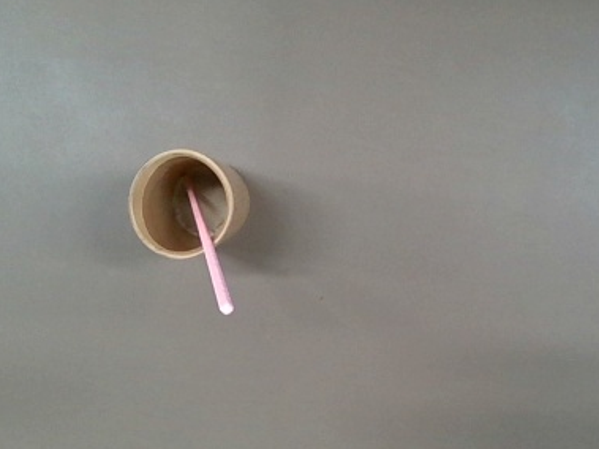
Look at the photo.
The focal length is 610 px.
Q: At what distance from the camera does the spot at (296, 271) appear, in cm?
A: About 59.7 centimeters
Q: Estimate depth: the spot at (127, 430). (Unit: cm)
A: About 61.1 centimeters
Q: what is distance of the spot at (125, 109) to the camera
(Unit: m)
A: About 0.595 meters
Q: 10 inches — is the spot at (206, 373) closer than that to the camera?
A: No
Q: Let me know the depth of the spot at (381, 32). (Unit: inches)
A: About 23.0 inches
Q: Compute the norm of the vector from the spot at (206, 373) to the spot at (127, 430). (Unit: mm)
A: About 100 millimeters
